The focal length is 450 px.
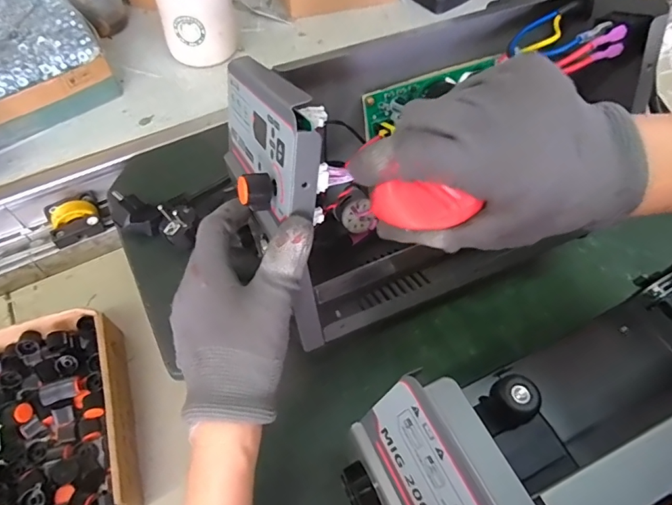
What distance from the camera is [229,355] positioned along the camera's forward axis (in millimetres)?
244

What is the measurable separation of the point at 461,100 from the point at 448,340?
246 millimetres

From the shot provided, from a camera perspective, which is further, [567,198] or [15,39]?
[15,39]

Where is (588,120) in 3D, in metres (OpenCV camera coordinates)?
(0.116, -0.061, 0.212)

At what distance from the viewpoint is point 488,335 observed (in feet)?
1.31

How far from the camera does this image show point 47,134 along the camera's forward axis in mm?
500

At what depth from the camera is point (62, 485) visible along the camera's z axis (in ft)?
1.23

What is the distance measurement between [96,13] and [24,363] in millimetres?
462

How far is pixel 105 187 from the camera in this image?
0.51 m

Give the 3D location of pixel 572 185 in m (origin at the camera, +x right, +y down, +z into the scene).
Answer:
(0.107, -0.031, 0.210)

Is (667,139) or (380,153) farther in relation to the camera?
(667,139)

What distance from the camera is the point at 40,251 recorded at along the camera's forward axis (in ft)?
1.57

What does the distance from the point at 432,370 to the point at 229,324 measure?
0.20 m

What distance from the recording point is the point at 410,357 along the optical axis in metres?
0.39

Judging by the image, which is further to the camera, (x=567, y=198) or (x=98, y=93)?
(x=98, y=93)

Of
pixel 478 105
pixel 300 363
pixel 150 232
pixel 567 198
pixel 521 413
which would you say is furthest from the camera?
pixel 150 232

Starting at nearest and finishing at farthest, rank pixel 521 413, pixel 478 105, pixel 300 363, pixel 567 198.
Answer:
pixel 478 105 → pixel 567 198 → pixel 521 413 → pixel 300 363

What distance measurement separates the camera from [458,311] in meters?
0.41

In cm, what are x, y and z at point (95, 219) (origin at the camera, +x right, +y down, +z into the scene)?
(-26.5, -3.6, 48.4)

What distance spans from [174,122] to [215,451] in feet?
1.34

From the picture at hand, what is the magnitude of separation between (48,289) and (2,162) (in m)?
0.15

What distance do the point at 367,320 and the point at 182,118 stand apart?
14.13 inches

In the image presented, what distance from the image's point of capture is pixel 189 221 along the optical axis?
405mm
